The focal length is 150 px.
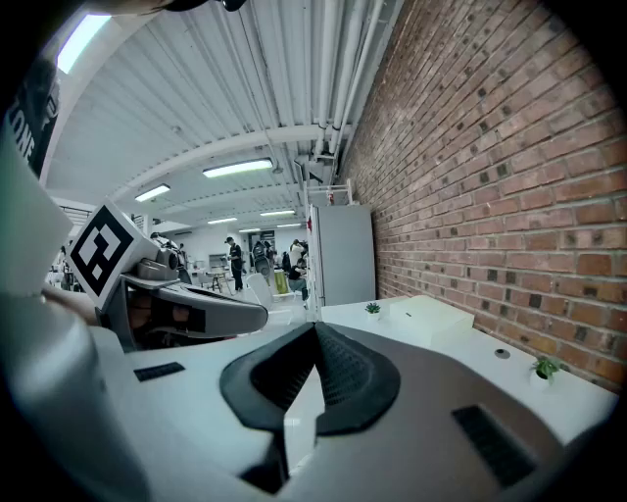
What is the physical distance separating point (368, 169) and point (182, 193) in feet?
14.77

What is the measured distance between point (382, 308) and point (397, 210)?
677 mm

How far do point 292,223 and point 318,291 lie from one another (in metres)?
2.80

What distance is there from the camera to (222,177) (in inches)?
109.69

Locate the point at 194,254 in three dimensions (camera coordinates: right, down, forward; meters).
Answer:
(-3.651, 0.092, 3.701)

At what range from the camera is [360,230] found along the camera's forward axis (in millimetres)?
1285

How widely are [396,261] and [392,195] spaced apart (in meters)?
0.50

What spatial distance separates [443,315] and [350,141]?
2176 millimetres

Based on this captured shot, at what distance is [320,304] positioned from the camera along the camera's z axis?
1.29 metres

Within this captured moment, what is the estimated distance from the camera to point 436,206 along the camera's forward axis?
599 mm

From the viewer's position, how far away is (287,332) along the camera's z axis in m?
0.09

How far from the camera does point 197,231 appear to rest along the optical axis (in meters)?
3.71

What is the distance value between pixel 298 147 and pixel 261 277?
7.209 ft

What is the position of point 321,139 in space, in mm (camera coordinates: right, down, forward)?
(69, -1415, 1616)

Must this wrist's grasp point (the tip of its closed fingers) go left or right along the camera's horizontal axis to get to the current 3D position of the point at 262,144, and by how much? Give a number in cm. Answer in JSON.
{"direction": "left", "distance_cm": 77.1}

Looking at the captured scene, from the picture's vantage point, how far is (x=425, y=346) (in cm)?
39.3

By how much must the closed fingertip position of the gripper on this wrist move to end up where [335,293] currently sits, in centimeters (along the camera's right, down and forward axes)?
(17.8, 32.6, 118.3)

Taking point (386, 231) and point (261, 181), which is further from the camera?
point (261, 181)

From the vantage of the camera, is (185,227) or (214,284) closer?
(214,284)

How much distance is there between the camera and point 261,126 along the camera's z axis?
153.8 centimetres

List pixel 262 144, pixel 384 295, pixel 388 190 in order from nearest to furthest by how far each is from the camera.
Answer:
1. pixel 388 190
2. pixel 384 295
3. pixel 262 144

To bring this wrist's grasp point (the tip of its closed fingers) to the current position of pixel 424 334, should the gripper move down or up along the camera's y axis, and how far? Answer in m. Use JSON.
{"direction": "down", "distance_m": 0.245}

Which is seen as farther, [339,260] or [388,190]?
[339,260]

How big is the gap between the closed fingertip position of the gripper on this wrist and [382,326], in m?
0.64

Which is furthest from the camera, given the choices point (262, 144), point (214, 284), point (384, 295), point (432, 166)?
point (214, 284)

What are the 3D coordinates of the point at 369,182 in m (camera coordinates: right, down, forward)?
(0.536, -0.688, 1.362)

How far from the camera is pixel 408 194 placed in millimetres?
816
